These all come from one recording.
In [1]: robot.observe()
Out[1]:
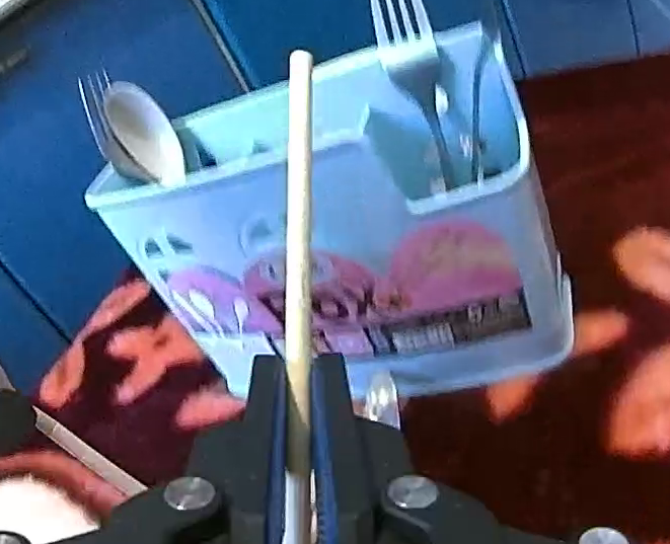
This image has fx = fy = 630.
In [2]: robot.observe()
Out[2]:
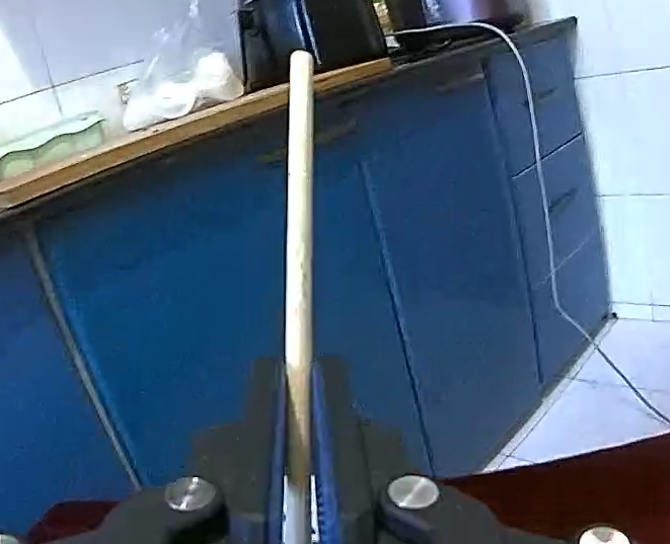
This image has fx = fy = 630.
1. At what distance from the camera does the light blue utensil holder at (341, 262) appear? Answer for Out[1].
24.8 centimeters.
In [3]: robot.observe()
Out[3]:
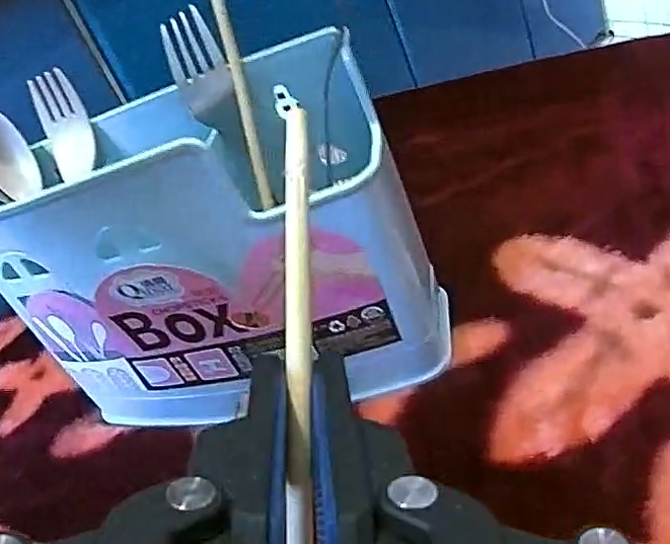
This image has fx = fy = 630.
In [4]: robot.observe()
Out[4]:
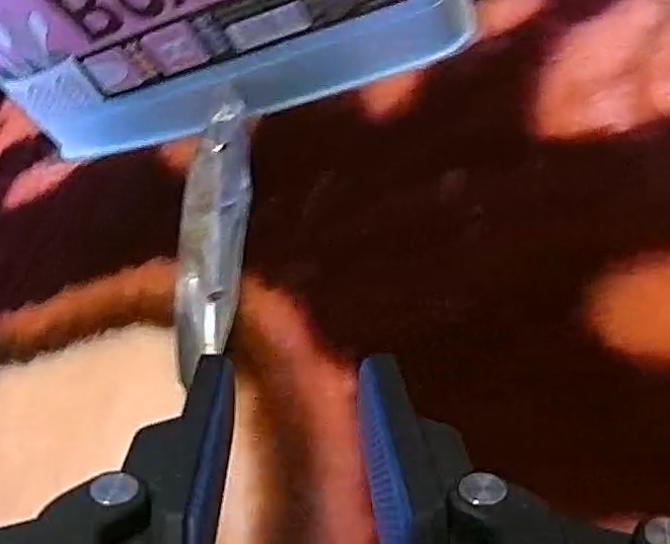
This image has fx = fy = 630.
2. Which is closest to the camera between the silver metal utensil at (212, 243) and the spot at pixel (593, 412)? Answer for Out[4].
The spot at pixel (593, 412).
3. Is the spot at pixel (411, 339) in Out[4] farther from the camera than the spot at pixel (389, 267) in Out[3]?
No.
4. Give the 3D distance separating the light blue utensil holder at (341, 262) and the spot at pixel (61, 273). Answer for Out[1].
57.9 centimeters.
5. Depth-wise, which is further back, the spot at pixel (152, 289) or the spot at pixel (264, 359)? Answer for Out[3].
The spot at pixel (152, 289).
